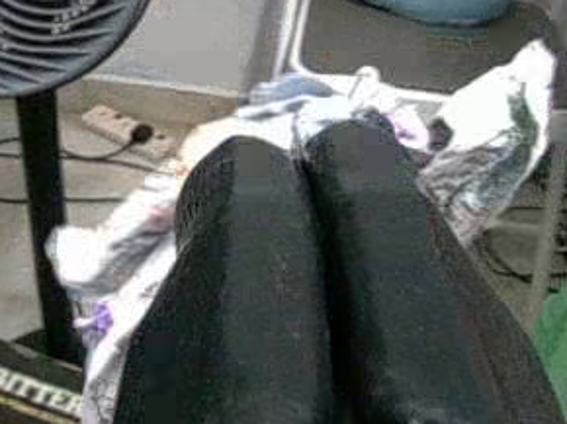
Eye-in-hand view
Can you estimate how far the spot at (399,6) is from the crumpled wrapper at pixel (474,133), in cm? The distance of the crumpled wrapper at pixel (474,133) from the spot at (399,6) is about 97.1 cm.
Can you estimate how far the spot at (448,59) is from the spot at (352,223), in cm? The distance of the spot at (352,223) from the spot at (448,59) is about 93.5 cm.
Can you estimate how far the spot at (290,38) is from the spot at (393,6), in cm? The distance of the spot at (393,6) from the spot at (290,38) is about 16.0 cm.
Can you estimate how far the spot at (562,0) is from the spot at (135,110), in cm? The distance of the spot at (135,110) from the spot at (562,0) is about 74.0 cm.
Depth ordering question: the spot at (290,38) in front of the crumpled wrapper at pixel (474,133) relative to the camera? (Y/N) N.
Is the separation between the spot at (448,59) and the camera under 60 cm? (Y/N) N.
